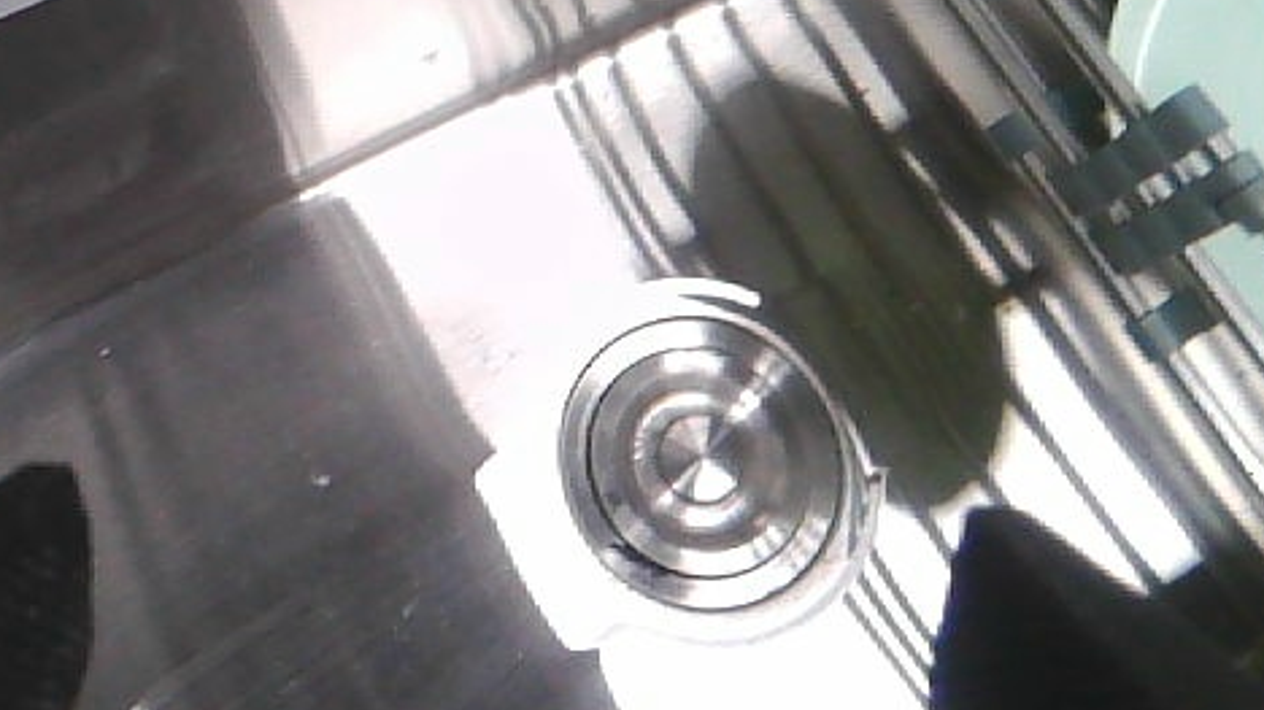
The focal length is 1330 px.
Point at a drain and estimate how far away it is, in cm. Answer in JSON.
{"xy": [719, 487], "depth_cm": 49.5}
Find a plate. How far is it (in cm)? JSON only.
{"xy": [1230, 9], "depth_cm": 40.7}
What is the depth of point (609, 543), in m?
0.483
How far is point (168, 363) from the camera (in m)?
0.483
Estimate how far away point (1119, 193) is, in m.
0.367
